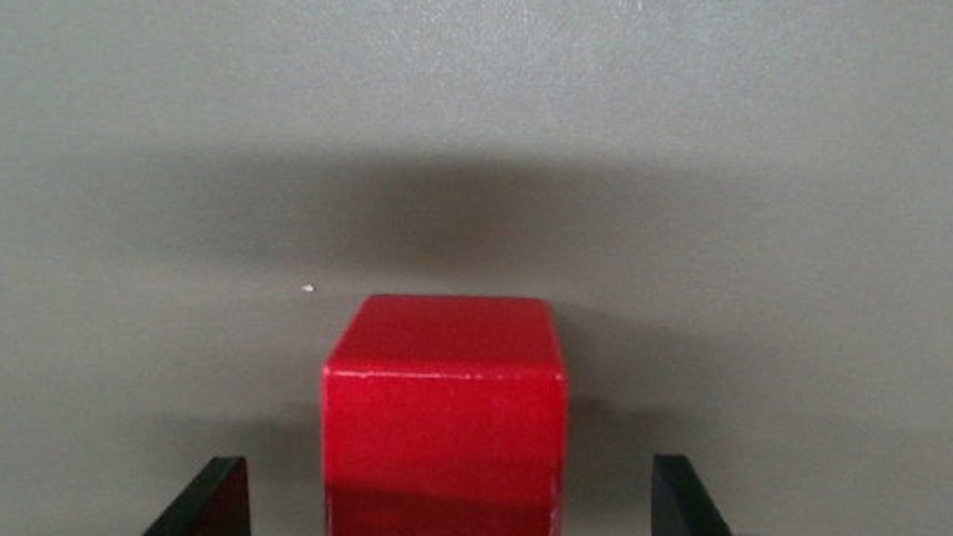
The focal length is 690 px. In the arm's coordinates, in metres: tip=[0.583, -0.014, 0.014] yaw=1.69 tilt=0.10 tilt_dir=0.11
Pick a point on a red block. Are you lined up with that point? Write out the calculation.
Red block: pixel (442, 436)
Going straight down, the gripper lands at: (451, 471)
Error right in the picture ≈ 0.001 m
Error up in the picture ≈ 0.022 m
Picture right, in the arm's axes = (cos(yaw), sin(yaw)) = (cos(1.69), sin(1.69)) = (-0.119, 0.993)
Picture up, in the arm's axes = (-sin(yaw), cos(yaw)) = (-0.993, -0.119)
Move = error right · picture right + error up · picture up = 0.001 · (-0.119, 0.993) + 0.022 · (-0.993, -0.119) = (-0.022, -0.002) m
Goal = tip + move = (0.583, -0.014) + (-0.022, -0.002) = (0.561, -0.016) m
Distance to move = √((-0.022)² + (-0.002)²) = 0.022 m
Lined up (within 0.02 m)? 0.022 ≥ 0.02, so no
